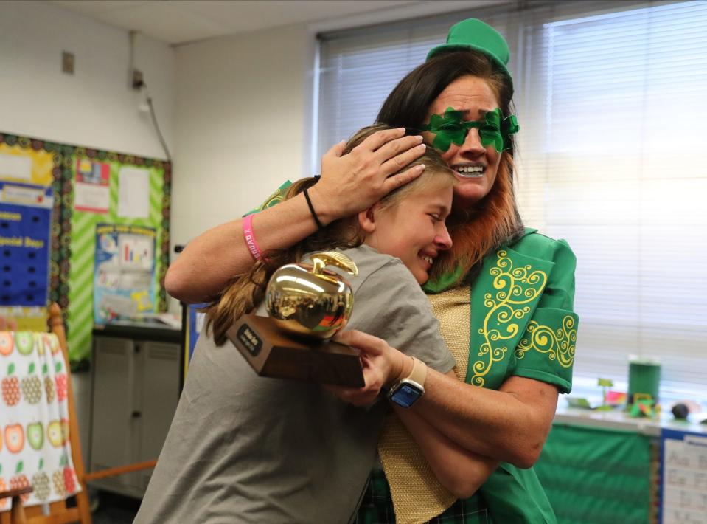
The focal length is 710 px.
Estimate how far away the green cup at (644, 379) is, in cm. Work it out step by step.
Endpoints: (631, 358), (631, 404)
Physical span ≈ 21.1 cm
Apparent span = 404 - 358 = 46 px
Distance = focal length * physical span / apparent span = 710 * 21.1 / 46 = 325.7 cm
